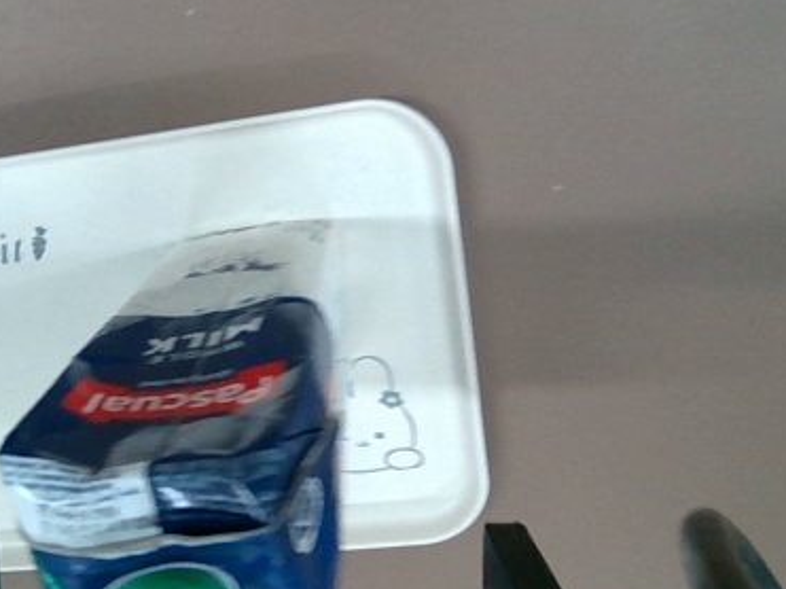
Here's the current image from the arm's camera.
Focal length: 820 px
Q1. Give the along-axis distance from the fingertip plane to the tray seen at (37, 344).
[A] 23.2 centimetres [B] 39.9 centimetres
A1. [A] 23.2 centimetres

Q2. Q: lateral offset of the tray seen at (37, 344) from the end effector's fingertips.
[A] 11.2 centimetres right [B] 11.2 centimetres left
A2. [B] 11.2 centimetres left

